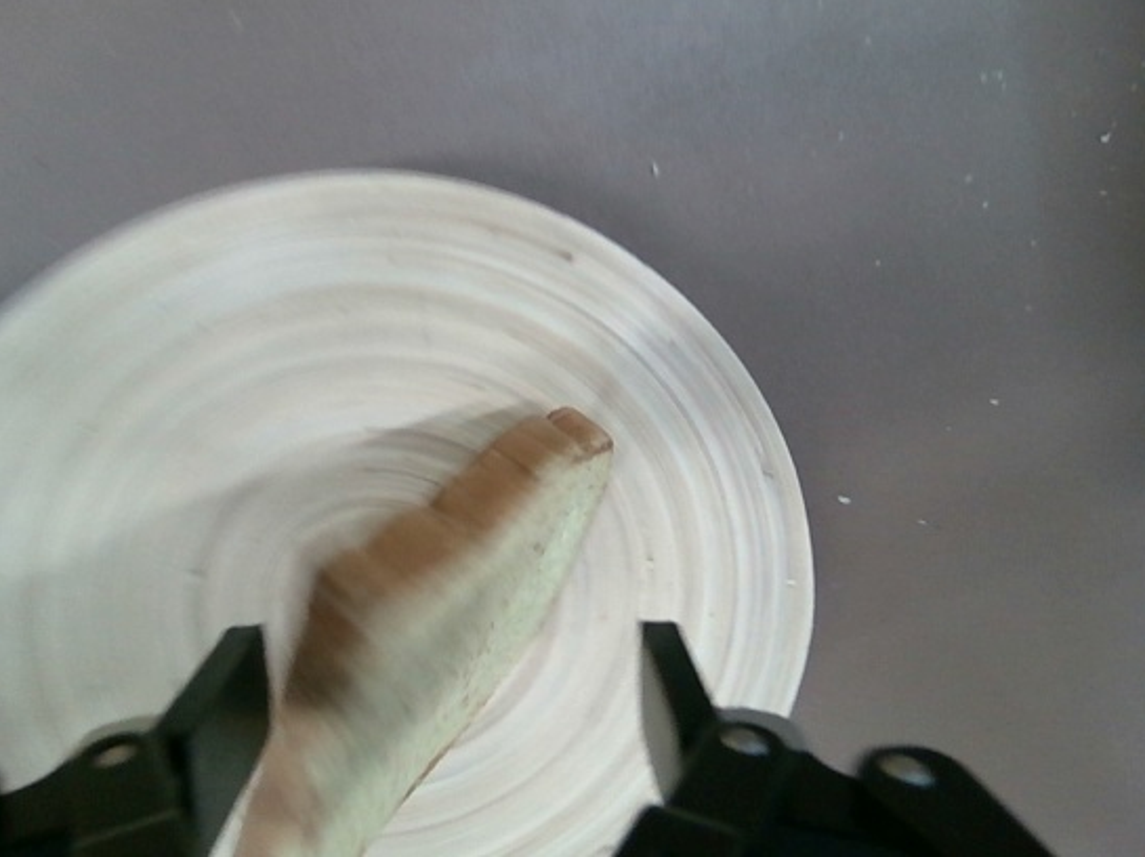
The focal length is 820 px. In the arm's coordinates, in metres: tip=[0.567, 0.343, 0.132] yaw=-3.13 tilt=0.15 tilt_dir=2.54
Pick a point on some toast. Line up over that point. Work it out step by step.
Toast: pixel (427, 639)
Going straight down, the gripper lands at: (452, 638)
Gap right in the image ≈ -0.005 m
Gap up in the image ≈ 0.001 m
Image right, in the arm's axes = (cos(yaw), sin(yaw)) = (cos(-3.13), sin(-3.13)) = (-1.000, -0.012)
Image up, in the arm's axes = (-sin(yaw), cos(yaw)) = (0.012, -1.000)
Move = gap right × image right + gap up × image up = -0.005 × (-1.000, -0.012) + 0.001 × (0.012, -1.000) = (0.005, -0.001) m
Target = tip + move = (0.567, 0.343) + (0.005, -0.001) = (0.572, 0.342) m
Distance to move = √(0.005² + (-0.001)²) = 0.005 m
Lined up to begin with (within 0.02 m)? 0.005 < 0.02, so yes
